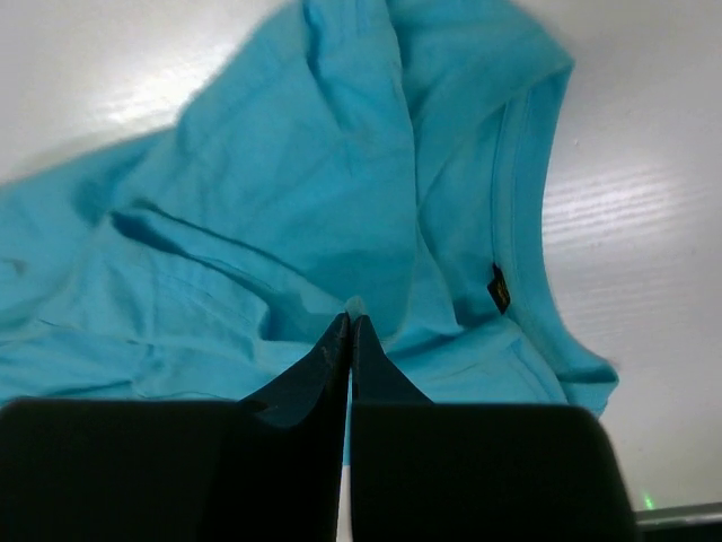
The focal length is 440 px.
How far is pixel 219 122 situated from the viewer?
0.177m

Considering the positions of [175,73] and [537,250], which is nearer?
[175,73]

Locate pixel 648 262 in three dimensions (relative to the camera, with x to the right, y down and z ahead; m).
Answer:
(0.134, -0.003, 0.212)

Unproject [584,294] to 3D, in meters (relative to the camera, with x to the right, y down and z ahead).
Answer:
(0.107, 0.013, 0.221)

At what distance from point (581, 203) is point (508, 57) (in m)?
0.076

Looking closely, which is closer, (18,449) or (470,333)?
(18,449)

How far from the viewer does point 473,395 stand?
24.1 centimetres

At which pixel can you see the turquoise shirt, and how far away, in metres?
[295, 169], 0.187 metres

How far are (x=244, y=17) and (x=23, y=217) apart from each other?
0.136 m

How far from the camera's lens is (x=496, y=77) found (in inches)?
6.51

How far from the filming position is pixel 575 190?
19.7 centimetres

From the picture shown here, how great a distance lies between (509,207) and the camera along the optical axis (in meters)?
0.198

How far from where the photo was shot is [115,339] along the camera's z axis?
0.238 metres

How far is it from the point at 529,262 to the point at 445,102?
0.087 m

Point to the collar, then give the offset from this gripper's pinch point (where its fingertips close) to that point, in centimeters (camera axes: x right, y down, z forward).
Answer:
(520, 215), offset (7.4, -4.3, 5.2)

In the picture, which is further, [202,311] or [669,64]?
[202,311]

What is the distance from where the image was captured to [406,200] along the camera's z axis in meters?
0.191

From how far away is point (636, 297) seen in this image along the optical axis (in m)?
0.221

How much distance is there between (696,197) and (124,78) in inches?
9.91
